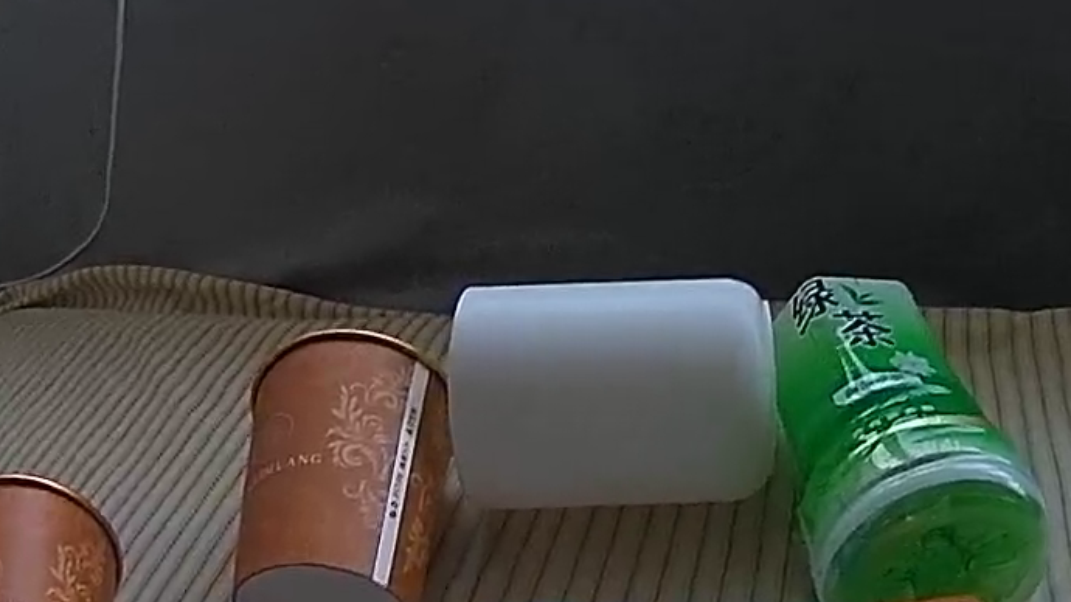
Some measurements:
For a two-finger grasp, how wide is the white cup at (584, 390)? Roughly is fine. 3 inches
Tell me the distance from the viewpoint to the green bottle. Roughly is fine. 9 inches
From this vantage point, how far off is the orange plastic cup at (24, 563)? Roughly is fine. 9 inches
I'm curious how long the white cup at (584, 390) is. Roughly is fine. 4 inches
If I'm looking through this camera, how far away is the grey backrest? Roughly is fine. 15 inches
